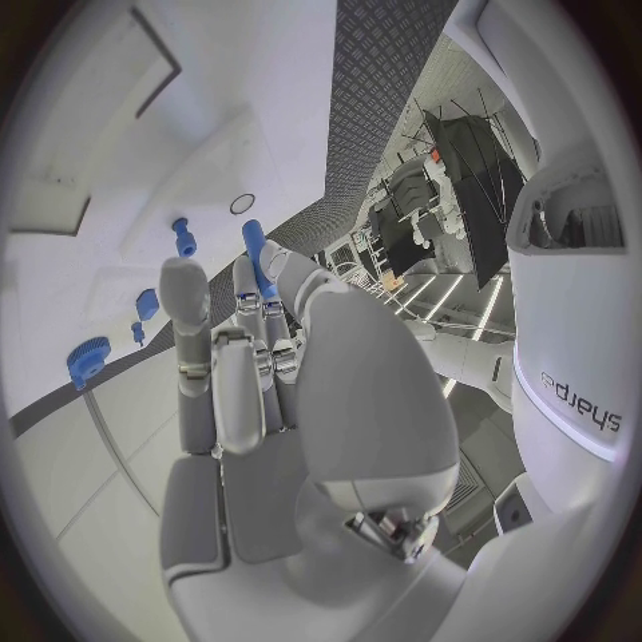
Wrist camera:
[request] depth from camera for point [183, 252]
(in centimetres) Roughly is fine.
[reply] 9 centimetres.
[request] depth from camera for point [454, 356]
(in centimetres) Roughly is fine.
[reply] 36 centimetres.
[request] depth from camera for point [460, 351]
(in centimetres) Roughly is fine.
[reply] 35 centimetres.
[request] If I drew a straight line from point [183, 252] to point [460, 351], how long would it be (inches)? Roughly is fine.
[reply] 21 inches.
